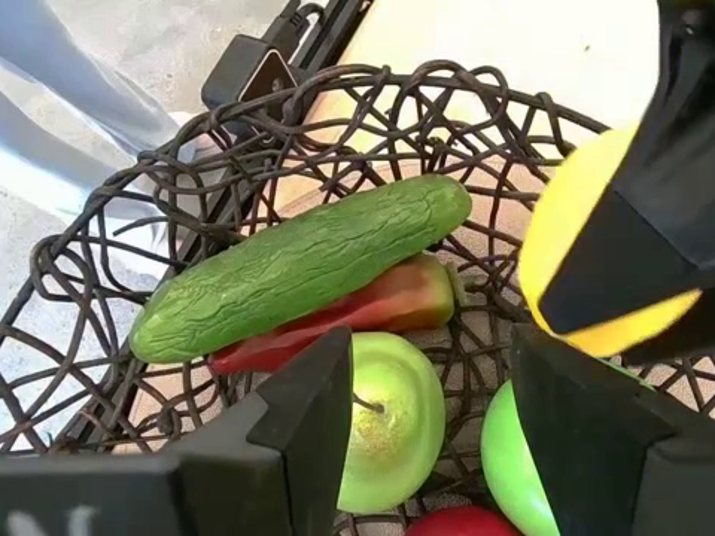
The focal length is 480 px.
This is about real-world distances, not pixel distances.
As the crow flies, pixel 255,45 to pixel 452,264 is 166 millimetres.
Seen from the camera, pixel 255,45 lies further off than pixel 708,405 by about 59 millimetres.
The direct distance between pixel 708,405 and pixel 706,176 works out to 182 millimetres.
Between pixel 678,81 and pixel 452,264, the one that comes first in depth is pixel 678,81.
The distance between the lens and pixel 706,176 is 85 millimetres.
